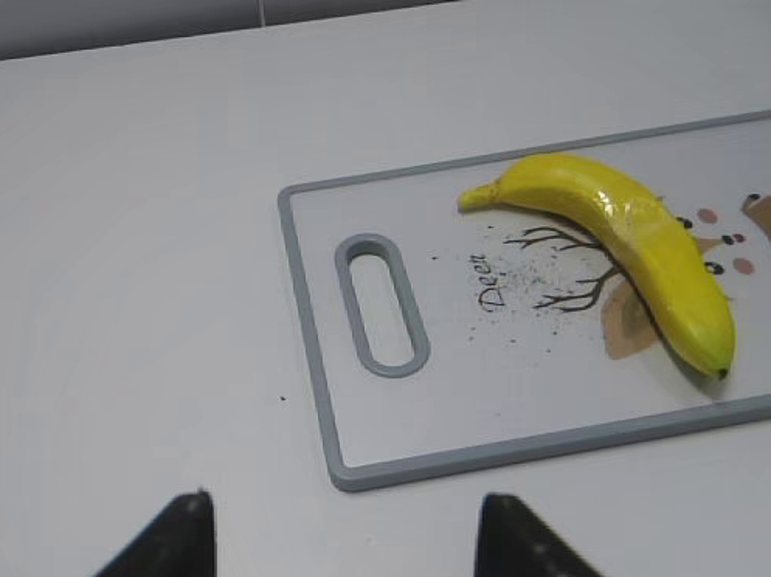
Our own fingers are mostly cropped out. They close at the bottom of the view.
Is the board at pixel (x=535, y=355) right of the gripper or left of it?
Going by the photo, right.
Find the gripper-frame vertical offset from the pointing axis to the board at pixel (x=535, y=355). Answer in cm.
It's 7.5 cm down in the gripper's frame.
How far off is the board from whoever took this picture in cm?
Close to 41.3 cm.
